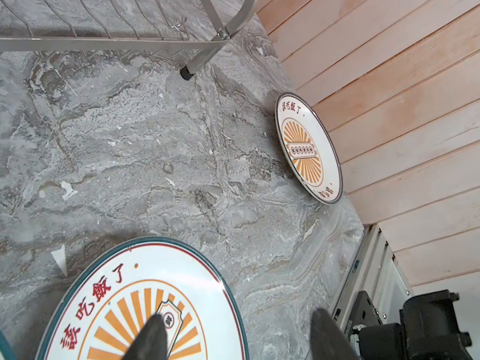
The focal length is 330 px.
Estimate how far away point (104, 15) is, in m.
0.357
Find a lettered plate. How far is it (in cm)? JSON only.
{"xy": [305, 144], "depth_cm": 59.2}
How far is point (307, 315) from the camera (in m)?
0.406
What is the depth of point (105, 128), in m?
0.301
